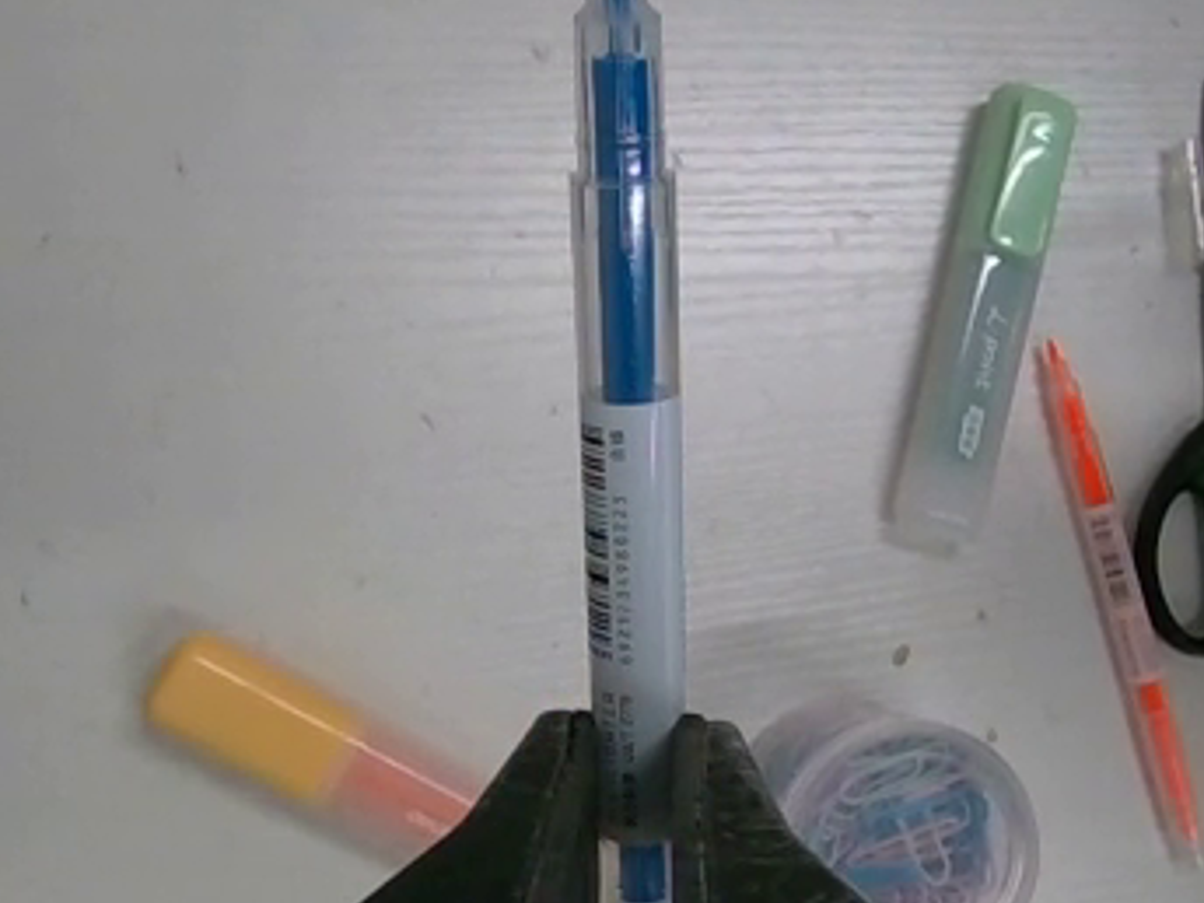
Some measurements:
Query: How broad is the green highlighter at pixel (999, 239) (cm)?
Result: Close to 2.4 cm.
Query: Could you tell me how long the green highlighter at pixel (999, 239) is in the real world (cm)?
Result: It comes to about 11.8 cm.
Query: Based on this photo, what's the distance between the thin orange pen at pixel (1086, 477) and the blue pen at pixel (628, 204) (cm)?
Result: Straight line: 25.6 cm.
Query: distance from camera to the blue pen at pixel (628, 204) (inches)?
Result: It's 4.8 in away.
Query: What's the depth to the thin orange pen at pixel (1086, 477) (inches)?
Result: Close to 14.0 in.
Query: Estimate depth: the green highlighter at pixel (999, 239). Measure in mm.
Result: The camera is 338 mm from the green highlighter at pixel (999, 239).
